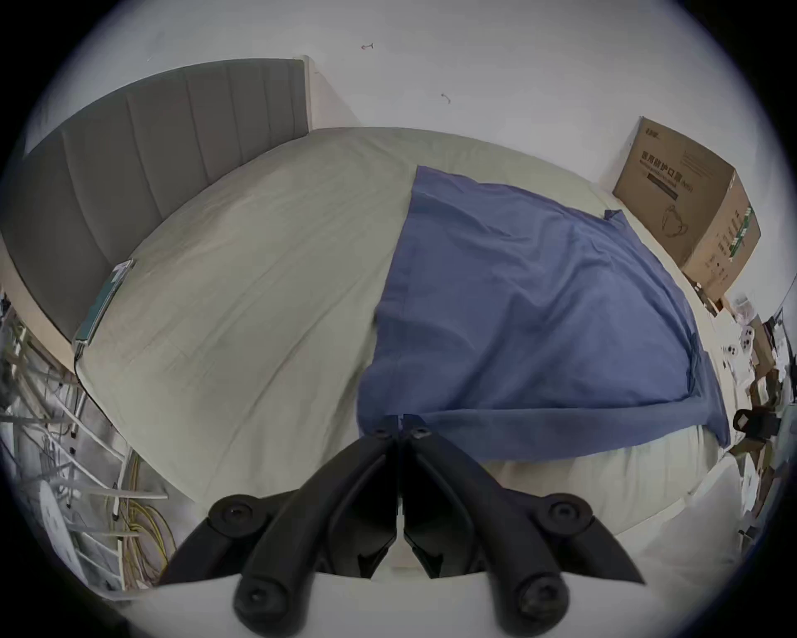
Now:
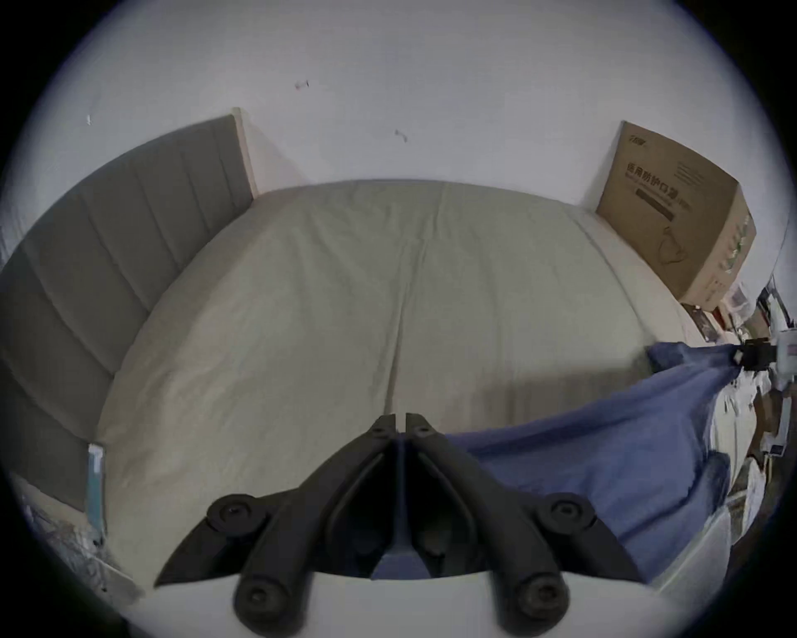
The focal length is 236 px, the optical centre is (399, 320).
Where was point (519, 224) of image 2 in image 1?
[537, 172]
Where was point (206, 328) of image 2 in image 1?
[278, 180]
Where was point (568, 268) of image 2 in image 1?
[574, 200]
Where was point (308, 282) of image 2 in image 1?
[369, 163]
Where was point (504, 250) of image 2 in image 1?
[522, 177]
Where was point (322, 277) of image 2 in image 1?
[380, 162]
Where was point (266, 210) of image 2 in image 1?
[324, 136]
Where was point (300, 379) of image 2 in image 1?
[364, 195]
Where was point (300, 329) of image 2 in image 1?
[365, 178]
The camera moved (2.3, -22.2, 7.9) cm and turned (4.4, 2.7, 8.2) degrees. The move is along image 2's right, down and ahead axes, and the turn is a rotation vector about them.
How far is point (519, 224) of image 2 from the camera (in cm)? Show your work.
Match in image 1: (537, 172)
Lens distortion: too large to triangulate
Depth by eye ≈ 53.7 cm
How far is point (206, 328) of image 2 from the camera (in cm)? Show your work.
Match in image 1: (278, 180)
Lens distortion: too large to triangulate
Depth by eye ≈ 30.2 cm
